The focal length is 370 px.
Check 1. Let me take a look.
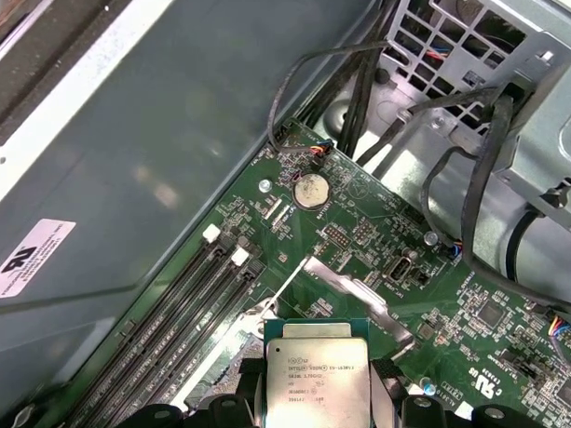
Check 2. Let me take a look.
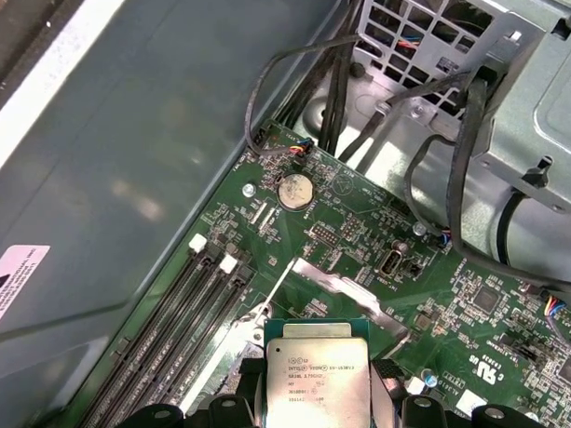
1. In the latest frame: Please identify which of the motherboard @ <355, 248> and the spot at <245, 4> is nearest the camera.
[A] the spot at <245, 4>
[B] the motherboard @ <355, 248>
[A]
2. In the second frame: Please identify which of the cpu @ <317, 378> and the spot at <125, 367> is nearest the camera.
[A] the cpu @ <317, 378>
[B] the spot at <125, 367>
[A]
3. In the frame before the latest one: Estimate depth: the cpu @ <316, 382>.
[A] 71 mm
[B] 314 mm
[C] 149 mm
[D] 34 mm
[C]
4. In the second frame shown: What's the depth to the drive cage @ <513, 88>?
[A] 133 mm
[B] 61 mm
[A]
